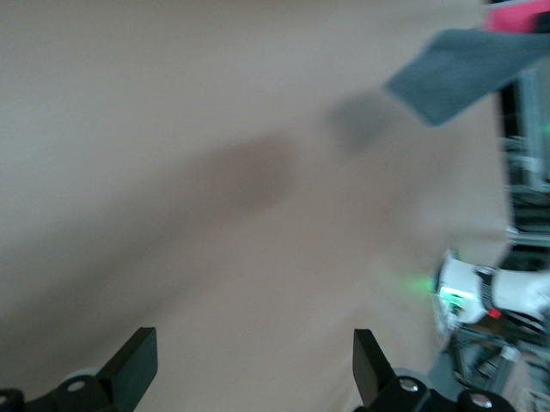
Of the spot at (317, 187) and the spot at (90, 289), the one farther from the camera is the spot at (317, 187).
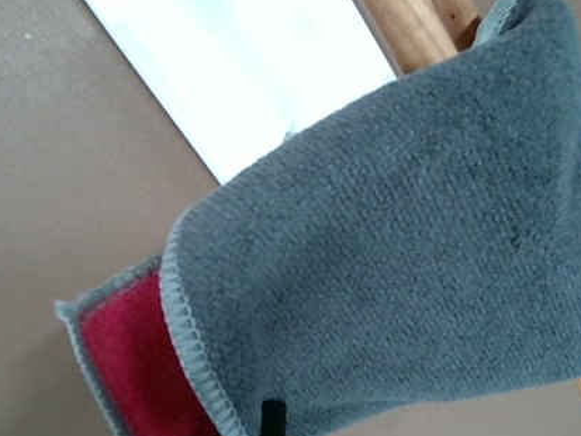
Of the spot at (262, 149) and the towel seen at (426, 265), the one farther from the camera is the spot at (262, 149).
